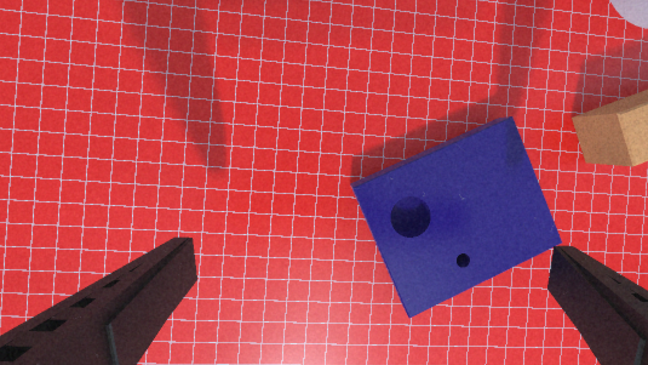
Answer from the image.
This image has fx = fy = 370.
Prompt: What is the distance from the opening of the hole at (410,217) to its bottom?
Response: 10 mm.

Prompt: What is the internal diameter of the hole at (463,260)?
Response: 6 mm.

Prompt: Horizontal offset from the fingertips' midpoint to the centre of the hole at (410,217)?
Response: 21 mm.

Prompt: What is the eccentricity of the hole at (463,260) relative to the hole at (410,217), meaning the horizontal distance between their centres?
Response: 27 mm.

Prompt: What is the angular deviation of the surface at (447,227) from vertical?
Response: 90°.

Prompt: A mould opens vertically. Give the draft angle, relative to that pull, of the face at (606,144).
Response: 0°.

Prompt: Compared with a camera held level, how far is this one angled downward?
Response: 84°.

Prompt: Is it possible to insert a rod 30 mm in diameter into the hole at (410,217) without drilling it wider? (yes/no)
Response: No.

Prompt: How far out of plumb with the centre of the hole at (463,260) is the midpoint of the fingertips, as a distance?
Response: 42 mm.

